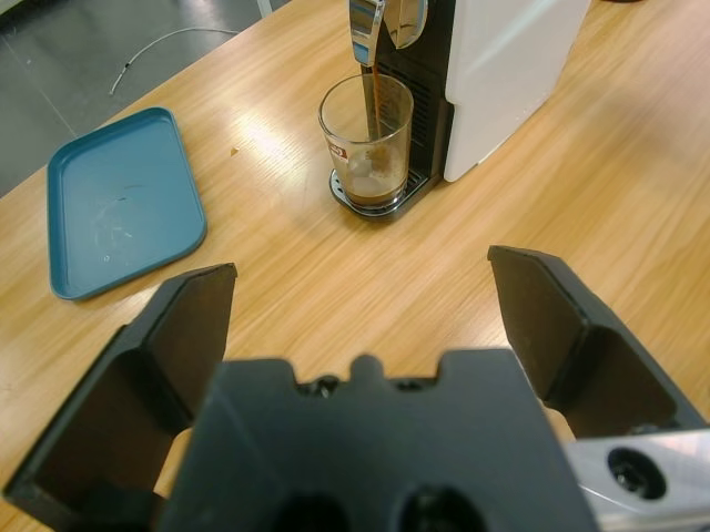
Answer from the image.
Q1. Which is the closer of the two, the point at (36, 208) or the coffee at (375, 190)?
A1. coffee at (375, 190)

Q2. What depth does the camera see the shiny metal spout at (377, 23) at? [cm] Digits only.
A2. 19.9

Q3. Can you tell me whether the point at (301, 74) or the point at (427, 79) is closer to the camera?
A3. point at (427, 79)

